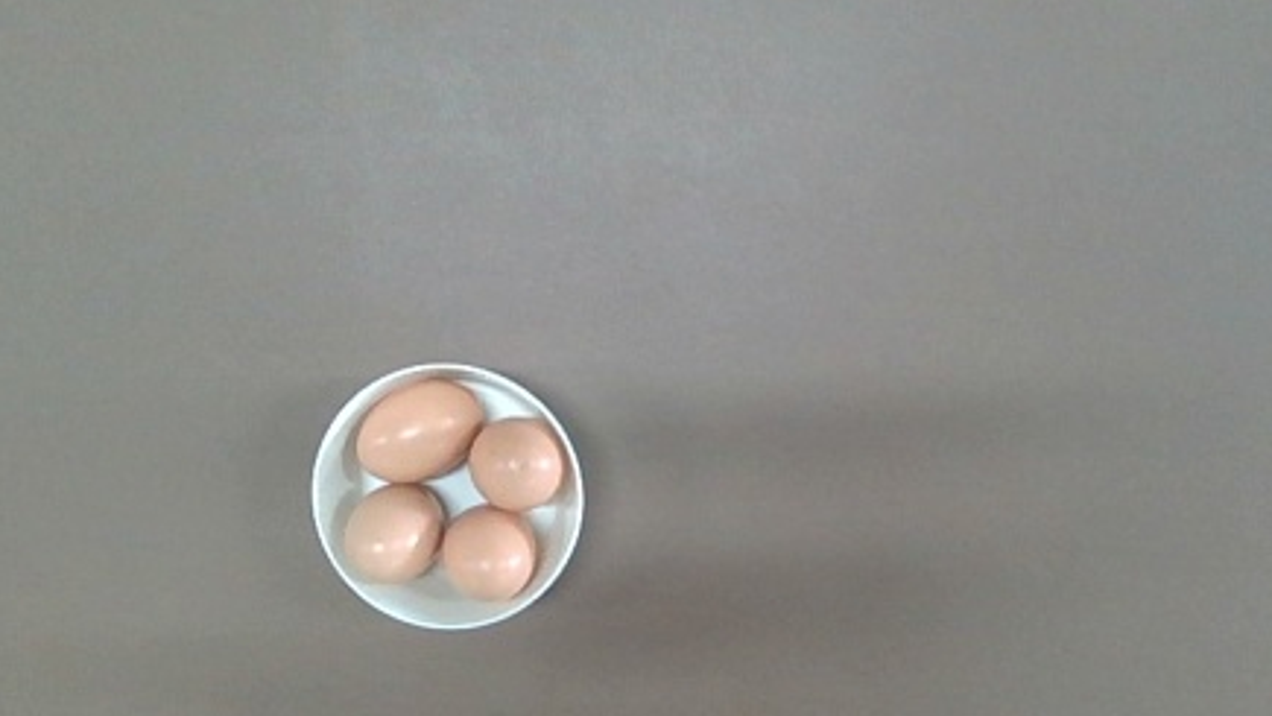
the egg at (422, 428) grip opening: 5.1 centimeters.
